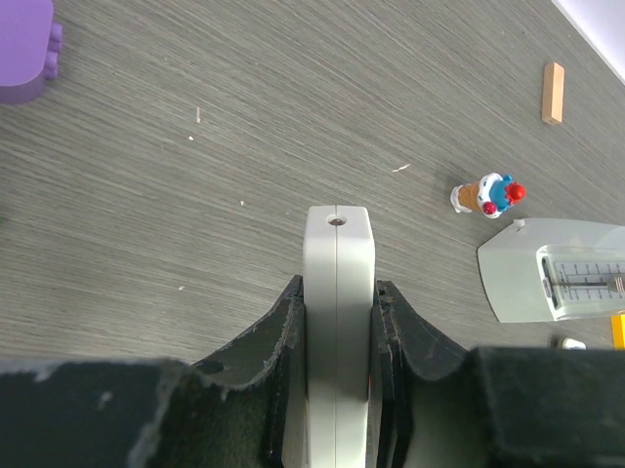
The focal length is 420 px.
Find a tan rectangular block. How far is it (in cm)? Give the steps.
Pixel: (553, 70)
Edges: (551, 124), (554, 63)
Size in the image = √((554 − 551)² + (124 − 63)²) = 61 px
Real size ≈ 8.1 cm
Depth = focal length × real size ÷ size in the image = 420 × 8.1 ÷ 61 = 55.8 cm
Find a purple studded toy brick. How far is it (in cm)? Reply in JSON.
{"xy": [4, 33], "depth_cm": 20.7}
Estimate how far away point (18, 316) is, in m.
0.23
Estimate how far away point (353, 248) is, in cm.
11.4
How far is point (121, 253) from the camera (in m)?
0.26
